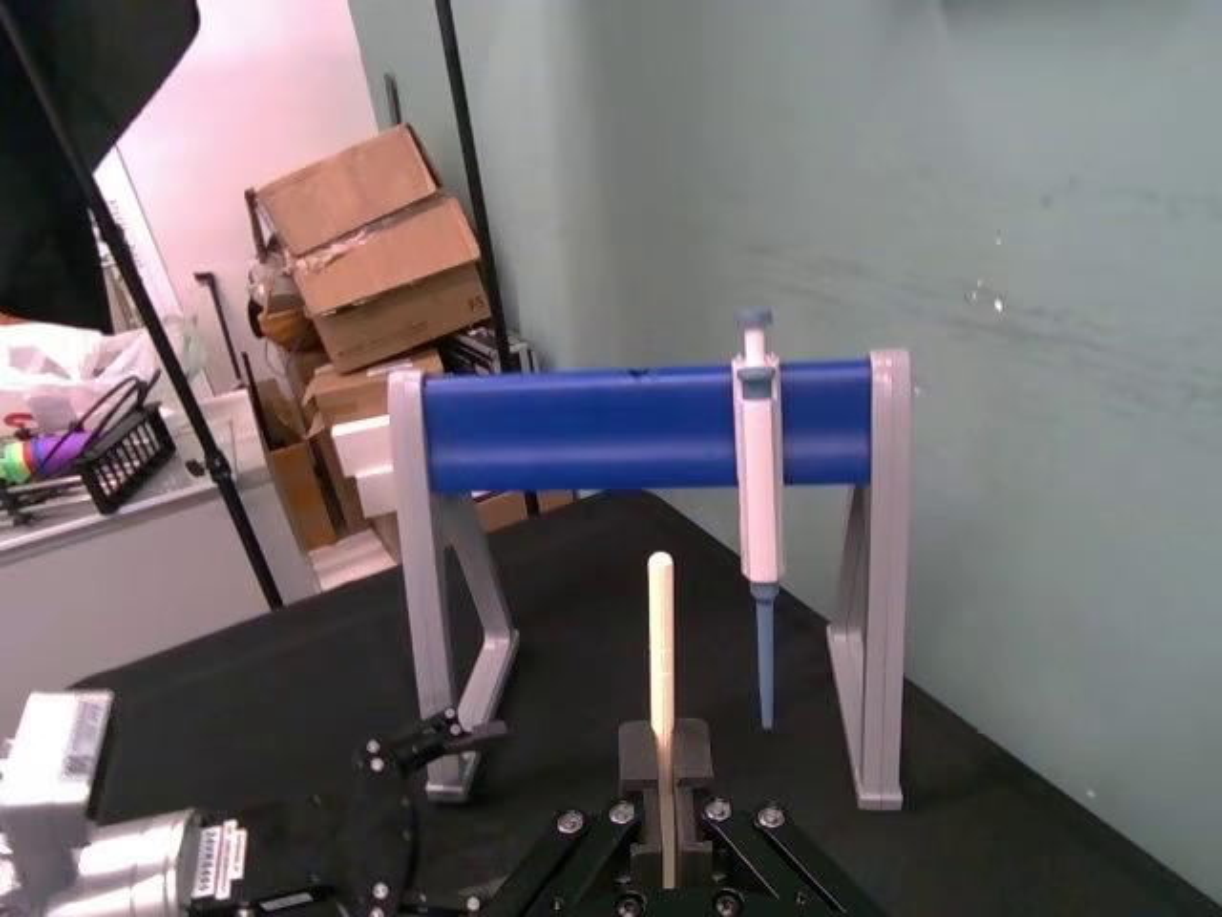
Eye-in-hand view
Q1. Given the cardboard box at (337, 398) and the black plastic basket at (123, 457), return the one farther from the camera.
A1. It would be the cardboard box.

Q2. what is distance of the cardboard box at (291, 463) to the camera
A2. Around 203.9 centimeters.

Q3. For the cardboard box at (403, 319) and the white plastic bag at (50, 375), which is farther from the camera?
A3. That would be the cardboard box.

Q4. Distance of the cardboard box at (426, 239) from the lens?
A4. I'd estimate 162.5 centimeters.

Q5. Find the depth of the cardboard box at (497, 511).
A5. 173.2 centimeters or so.

